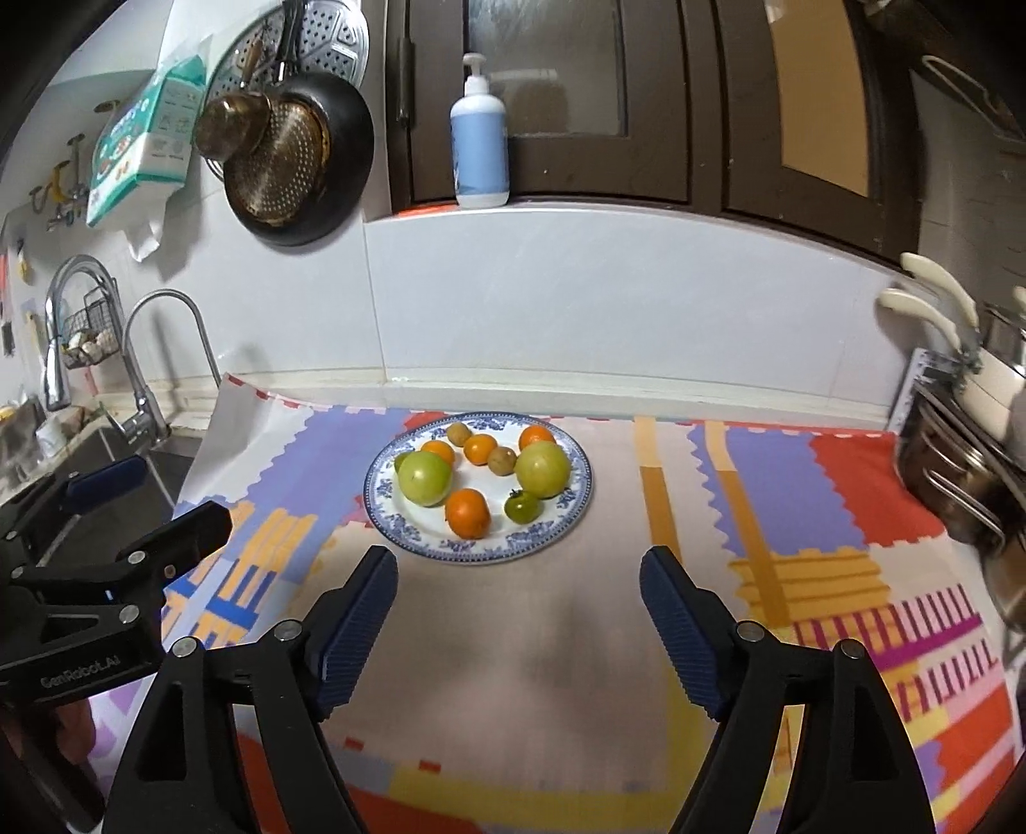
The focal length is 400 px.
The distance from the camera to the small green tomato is 0.33 meters.
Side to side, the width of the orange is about 0.03 meters.
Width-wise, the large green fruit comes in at 0.05 meters.
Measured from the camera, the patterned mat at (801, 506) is 0.33 meters away.
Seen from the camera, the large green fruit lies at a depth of 0.34 meters.
